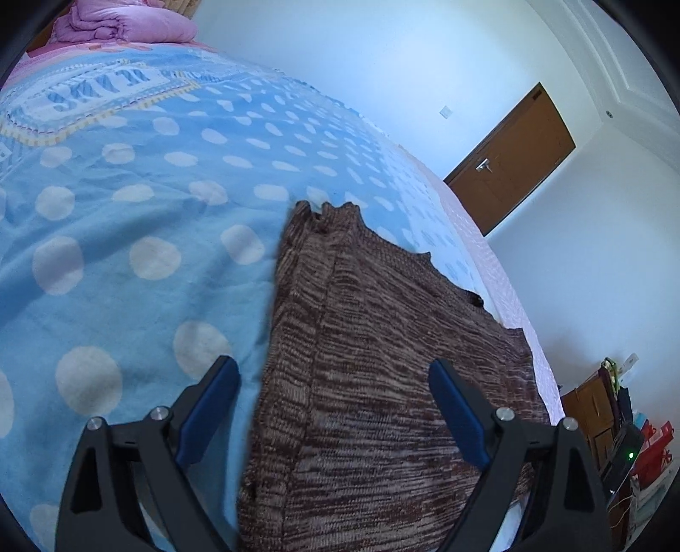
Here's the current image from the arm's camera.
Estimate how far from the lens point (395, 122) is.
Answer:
1.729 metres.
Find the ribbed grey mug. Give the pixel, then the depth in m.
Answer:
Ribbed grey mug not found.
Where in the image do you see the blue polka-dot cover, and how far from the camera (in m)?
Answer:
(128, 221), 0.107 metres
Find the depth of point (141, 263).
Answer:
0.104 metres.
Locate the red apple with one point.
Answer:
Red apple not found.
